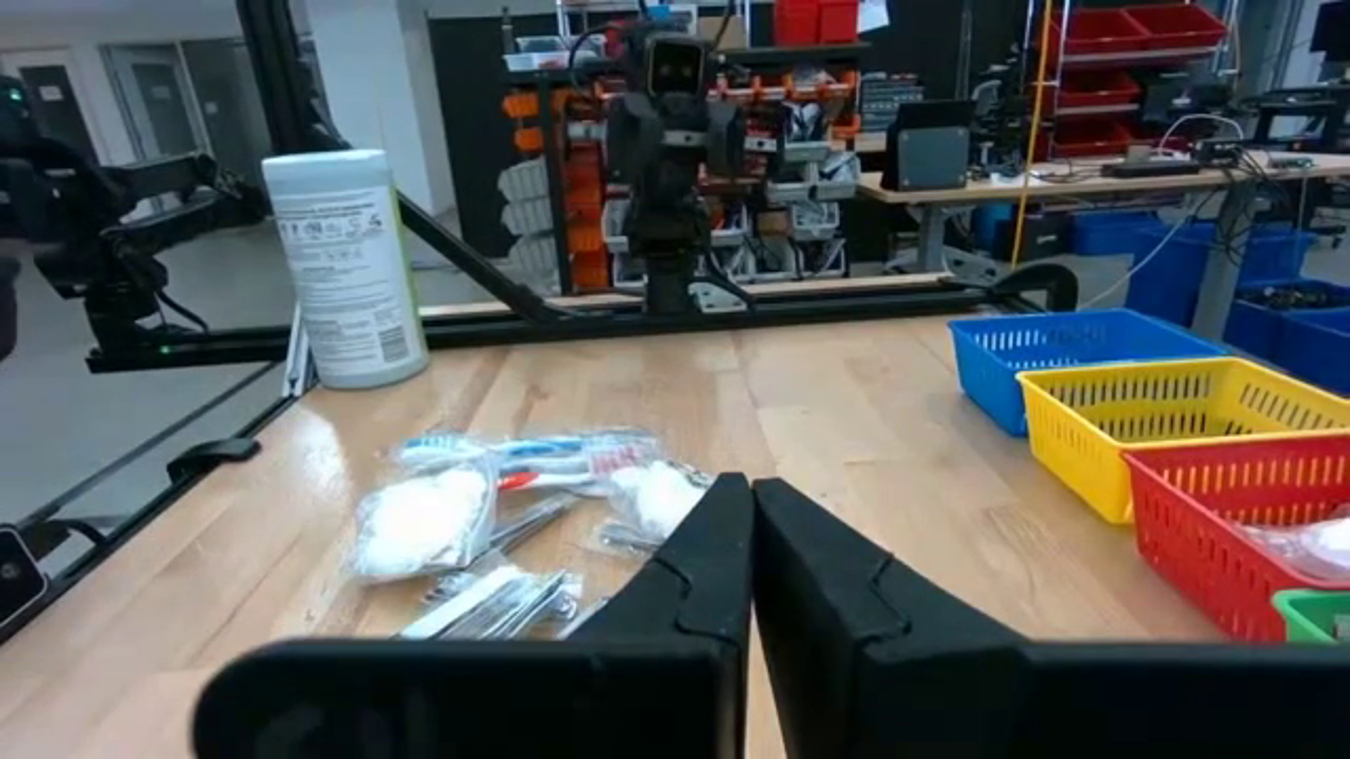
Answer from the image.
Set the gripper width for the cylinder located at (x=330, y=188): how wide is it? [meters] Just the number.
0.096
